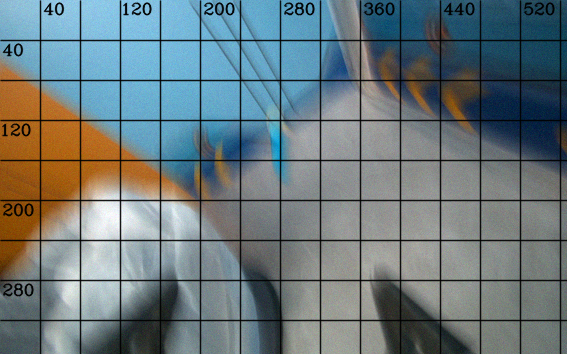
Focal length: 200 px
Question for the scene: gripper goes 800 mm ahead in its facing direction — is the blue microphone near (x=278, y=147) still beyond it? No.
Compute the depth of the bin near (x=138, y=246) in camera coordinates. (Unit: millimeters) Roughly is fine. Depth: 135 mm.
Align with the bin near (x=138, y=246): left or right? The answer is left.
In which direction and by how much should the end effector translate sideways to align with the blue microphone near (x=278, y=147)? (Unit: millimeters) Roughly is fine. 9 mm to the right, more or less.
